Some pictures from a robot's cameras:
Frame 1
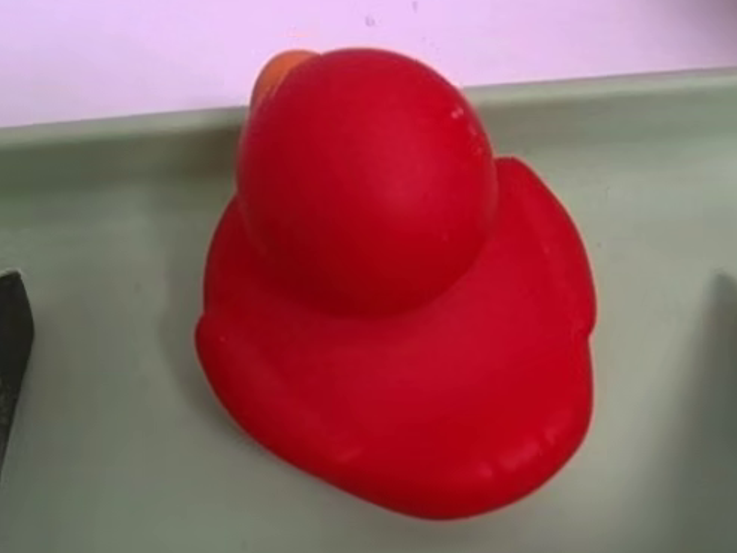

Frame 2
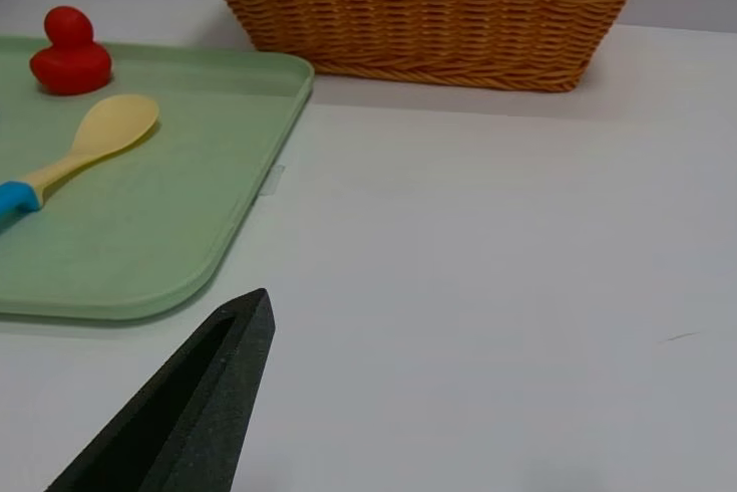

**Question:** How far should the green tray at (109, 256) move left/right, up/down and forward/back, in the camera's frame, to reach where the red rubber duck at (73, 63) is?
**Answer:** 84 mm left / 132 mm up / 111 mm forward

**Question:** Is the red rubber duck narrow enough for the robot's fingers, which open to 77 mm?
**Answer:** yes

